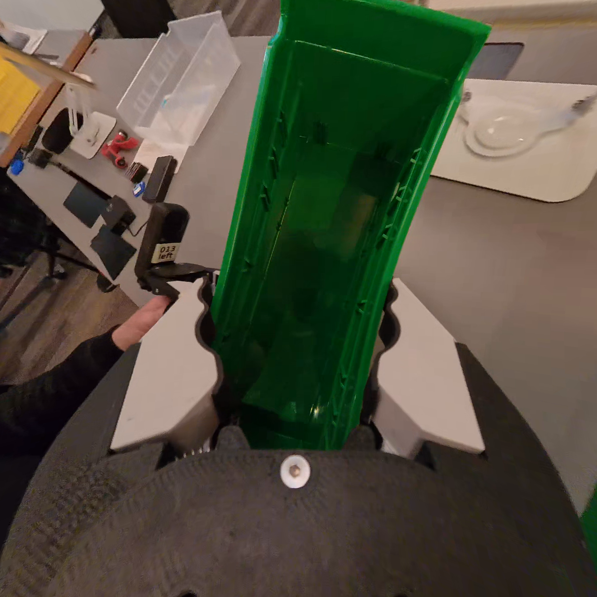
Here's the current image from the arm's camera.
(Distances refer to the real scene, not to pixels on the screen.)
The straight-line distance between the spot at pixel (235, 181) and the spot at pixel (580, 518) is 669 mm.
Comparing the spot at pixel (400, 145) and the spot at pixel (516, 203), the smaller distance from the camera belongs to the spot at pixel (400, 145).
The 3D distance between the spot at pixel (516, 203) and the spot at pixel (101, 11) comes to 5648 mm.
In camera coordinates, the spot at pixel (580, 518) has a depth of 228 mm.
In this image, the depth of the spot at pixel (101, 11) is roughly 3371 mm.
Looking at the spot at pixel (585, 149) and the spot at pixel (235, 181), what sits nearer the lens is the spot at pixel (585, 149).
The distance from the spot at pixel (502, 154) to the spot at pixel (400, 145) is 254 mm.
The camera sees the spot at pixel (502, 154) at a depth of 333 mm.
